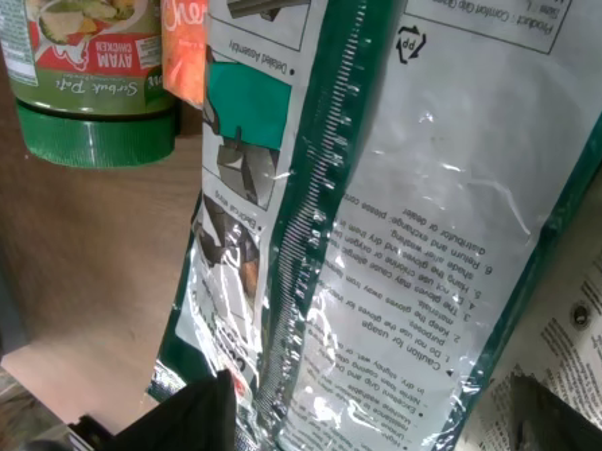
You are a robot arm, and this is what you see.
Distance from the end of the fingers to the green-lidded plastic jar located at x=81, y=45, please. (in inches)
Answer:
6.8
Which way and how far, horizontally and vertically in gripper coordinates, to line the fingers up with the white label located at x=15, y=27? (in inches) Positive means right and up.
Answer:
-5.3, 3.0
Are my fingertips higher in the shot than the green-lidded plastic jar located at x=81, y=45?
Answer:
no
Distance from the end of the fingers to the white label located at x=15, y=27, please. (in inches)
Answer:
7.5
